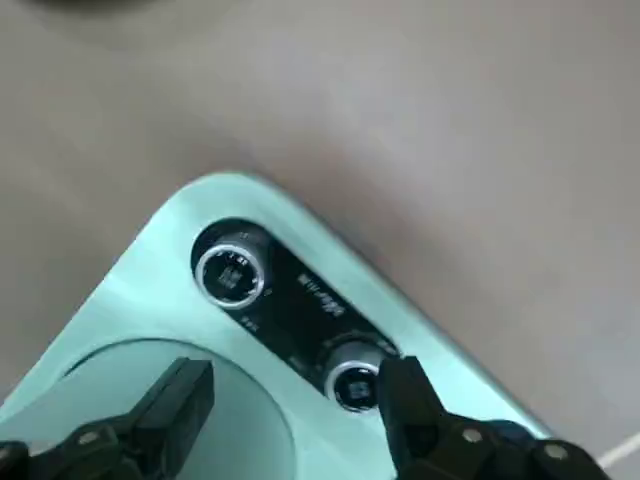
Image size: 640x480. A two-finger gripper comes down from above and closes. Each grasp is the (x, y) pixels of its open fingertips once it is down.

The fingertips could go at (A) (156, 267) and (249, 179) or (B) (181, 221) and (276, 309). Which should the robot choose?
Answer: B

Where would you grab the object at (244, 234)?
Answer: [[188, 219], [280, 300]]

